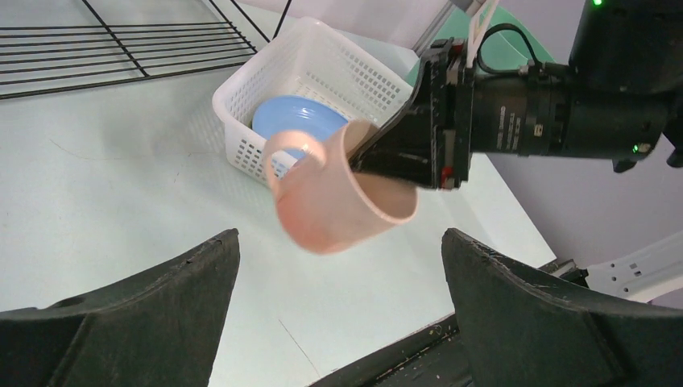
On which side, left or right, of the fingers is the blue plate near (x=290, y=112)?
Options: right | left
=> left
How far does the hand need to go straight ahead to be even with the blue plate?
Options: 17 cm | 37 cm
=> 37 cm
